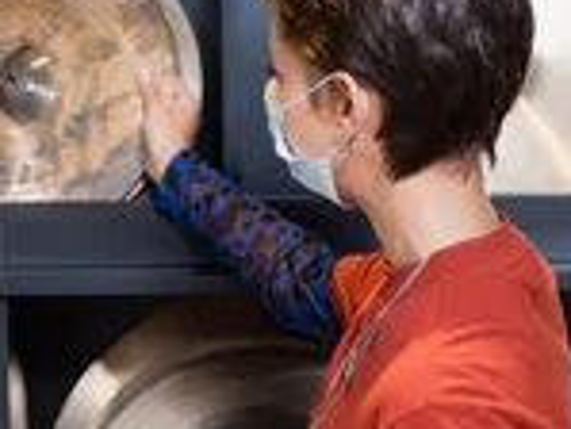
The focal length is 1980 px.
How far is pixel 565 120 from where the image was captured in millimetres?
2566

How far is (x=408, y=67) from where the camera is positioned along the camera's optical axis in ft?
6.22

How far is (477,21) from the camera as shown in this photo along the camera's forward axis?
192 cm

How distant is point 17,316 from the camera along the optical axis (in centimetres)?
273

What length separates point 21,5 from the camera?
8.35ft

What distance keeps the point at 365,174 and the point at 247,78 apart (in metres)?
0.77

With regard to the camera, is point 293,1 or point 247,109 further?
point 247,109

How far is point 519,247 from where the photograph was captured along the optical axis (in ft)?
6.12

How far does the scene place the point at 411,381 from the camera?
5.59 ft

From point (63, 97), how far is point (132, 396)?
43 cm

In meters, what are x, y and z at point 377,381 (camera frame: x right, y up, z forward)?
(0.08, -0.15, 1.77)

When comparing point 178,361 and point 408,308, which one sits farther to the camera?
point 178,361

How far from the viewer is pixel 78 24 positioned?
2.54 meters

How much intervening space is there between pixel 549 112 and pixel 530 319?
797 millimetres

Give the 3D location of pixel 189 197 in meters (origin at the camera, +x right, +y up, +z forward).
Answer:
(-0.11, 0.02, 2.32)

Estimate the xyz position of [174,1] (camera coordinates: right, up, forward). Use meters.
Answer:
(-0.14, 0.27, 2.56)

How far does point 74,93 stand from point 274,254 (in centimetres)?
42

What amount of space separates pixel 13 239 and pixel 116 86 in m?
0.27

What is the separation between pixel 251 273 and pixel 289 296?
0.07 m

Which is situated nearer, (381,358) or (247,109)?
(381,358)

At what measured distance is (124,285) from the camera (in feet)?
7.78
